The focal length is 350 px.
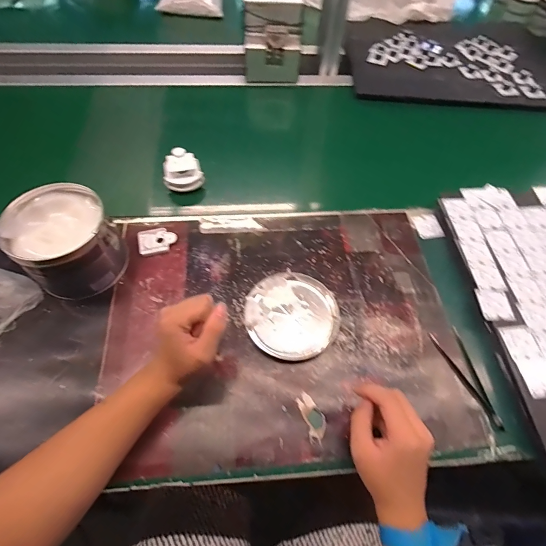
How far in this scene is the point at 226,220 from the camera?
591mm

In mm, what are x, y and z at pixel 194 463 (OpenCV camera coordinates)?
(-90, 218, 399)

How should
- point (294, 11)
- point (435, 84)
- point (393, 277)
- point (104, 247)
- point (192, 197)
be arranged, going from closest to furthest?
point (104, 247) → point (393, 277) → point (192, 197) → point (294, 11) → point (435, 84)

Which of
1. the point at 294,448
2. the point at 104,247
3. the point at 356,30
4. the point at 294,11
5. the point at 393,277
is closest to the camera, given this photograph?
the point at 294,448

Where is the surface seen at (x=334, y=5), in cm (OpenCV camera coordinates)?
(13.1, -56.9, 74.0)

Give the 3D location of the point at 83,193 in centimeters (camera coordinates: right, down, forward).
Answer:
(-26.8, -11.2, 49.3)

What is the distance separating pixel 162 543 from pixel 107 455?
226 millimetres

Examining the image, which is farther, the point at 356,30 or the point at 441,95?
the point at 356,30

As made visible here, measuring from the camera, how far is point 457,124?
81.1cm

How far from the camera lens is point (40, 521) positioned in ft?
1.129

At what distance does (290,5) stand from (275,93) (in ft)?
0.591

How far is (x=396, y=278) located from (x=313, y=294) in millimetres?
135

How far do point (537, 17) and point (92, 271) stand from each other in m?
1.570

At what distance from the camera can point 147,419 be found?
0.395m

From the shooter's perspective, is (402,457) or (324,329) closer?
(402,457)

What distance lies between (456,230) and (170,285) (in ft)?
1.512

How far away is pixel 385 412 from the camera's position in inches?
14.35

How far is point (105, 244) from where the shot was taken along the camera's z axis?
469 millimetres

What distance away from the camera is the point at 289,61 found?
2.537 ft

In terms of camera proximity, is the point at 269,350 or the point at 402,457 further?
the point at 269,350

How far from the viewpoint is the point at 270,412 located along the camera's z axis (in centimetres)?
43.0

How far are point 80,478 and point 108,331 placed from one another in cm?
17.9

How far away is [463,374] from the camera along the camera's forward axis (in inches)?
18.02
